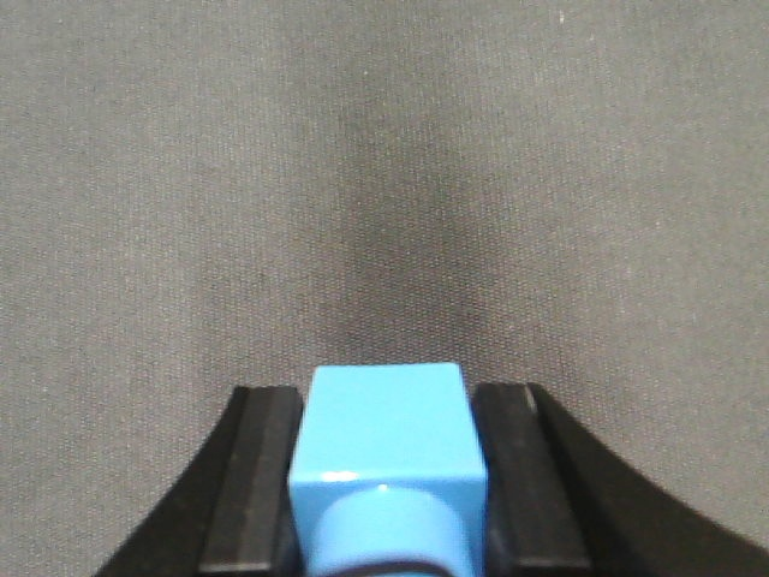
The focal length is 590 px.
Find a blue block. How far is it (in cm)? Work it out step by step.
Pixel: (388, 474)
Edge pixels: (291, 470), (484, 470)
Size in the image = 484 - 291 = 193 px
Real size ~ 2.6 cm
Distance from the camera = focal length * real size / size in the image = 590 * 2.6 / 193 = 7.9 cm
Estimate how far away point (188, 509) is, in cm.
7.7
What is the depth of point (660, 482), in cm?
23.9
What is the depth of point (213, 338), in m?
0.25
